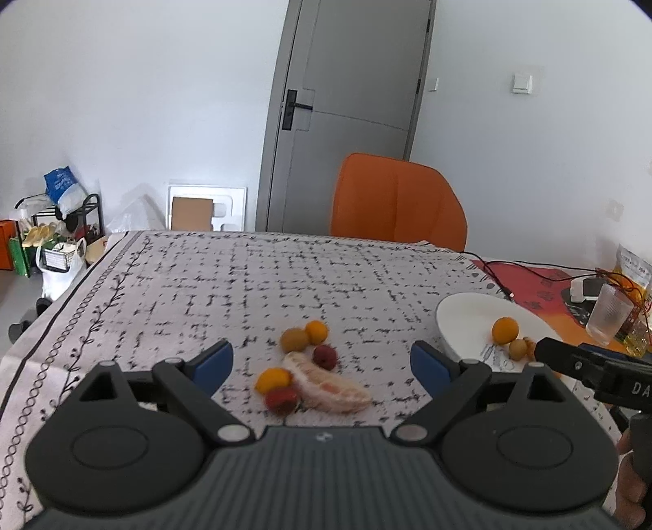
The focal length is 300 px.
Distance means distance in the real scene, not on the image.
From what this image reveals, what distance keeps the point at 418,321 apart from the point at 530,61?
47.19 inches

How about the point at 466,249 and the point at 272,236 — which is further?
the point at 466,249

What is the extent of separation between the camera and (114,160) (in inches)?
53.84

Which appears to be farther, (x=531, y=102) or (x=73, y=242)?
(x=73, y=242)

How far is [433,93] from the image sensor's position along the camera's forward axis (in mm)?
1460

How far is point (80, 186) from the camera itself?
134.6cm

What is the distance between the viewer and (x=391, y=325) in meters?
0.361

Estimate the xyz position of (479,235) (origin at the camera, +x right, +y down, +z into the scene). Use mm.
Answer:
(680, -160, 1198)

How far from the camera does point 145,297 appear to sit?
0.322 meters

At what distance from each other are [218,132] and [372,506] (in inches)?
68.54

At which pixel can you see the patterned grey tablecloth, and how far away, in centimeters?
[245, 285], 38.4 centimeters

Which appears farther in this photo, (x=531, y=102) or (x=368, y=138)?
(x=368, y=138)

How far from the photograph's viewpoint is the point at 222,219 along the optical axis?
1.678 metres

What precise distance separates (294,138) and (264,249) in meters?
1.298

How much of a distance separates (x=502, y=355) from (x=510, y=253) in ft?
2.860

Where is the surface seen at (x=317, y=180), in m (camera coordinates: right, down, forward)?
(-0.039, -0.537, 1.718)

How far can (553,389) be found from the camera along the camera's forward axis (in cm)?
6.8

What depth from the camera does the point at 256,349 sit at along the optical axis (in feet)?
0.941
